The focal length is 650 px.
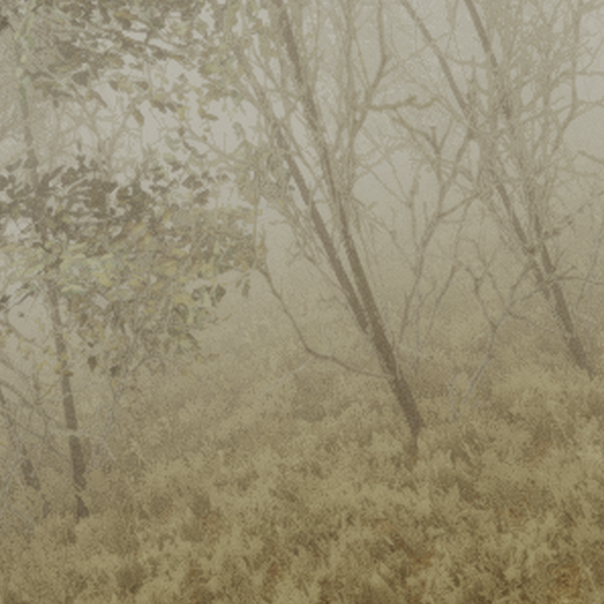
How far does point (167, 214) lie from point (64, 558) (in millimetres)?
3616

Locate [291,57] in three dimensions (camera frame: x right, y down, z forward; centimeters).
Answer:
(-11, -241, 613)

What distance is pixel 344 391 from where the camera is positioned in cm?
853

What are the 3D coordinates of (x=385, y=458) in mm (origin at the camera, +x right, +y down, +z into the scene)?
(789, 1515, 7040)

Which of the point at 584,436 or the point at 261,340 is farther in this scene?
the point at 261,340

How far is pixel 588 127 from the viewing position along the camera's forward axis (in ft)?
67.5

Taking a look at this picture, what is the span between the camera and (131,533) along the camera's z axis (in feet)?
23.7

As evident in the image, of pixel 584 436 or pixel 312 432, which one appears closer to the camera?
pixel 584 436

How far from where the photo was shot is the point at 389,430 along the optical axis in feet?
25.0

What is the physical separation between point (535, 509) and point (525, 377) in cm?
140

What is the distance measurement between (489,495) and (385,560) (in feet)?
4.03

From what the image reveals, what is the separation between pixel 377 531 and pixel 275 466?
53.5 inches

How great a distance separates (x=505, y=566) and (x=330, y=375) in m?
3.93

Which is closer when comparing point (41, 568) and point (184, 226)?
point (41, 568)

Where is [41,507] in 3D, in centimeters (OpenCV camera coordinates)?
(-306, 233, 773)

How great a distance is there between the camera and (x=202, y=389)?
9.89m

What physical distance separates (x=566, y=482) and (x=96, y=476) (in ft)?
16.1

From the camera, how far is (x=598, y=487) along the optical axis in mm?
5747

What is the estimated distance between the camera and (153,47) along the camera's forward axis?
631 cm

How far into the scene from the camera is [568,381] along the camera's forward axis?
6.96 meters

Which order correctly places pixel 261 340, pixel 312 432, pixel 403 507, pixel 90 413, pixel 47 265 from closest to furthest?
pixel 403 507, pixel 47 265, pixel 312 432, pixel 90 413, pixel 261 340

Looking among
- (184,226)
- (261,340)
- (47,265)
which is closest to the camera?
(47,265)

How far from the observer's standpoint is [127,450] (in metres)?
7.94
